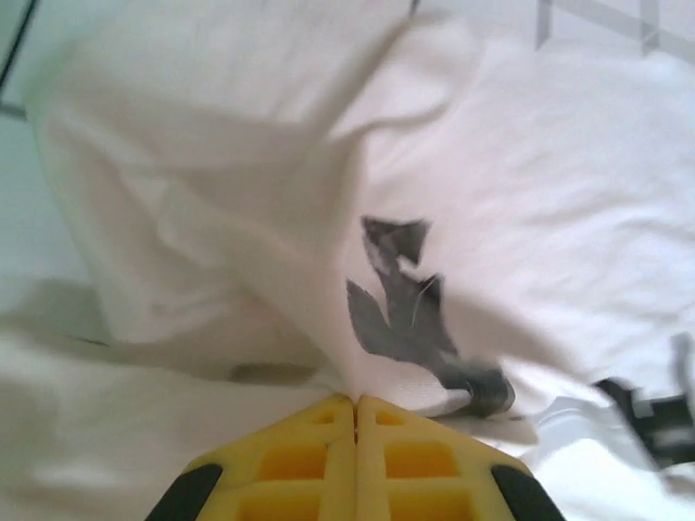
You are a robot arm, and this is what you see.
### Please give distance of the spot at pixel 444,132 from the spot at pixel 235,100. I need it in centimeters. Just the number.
12.6

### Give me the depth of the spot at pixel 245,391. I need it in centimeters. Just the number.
18.6

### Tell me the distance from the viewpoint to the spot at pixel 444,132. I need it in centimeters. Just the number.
26.5

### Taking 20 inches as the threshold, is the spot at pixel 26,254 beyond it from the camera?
no

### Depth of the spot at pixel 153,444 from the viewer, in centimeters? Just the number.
17.3

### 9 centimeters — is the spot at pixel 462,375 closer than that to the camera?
no

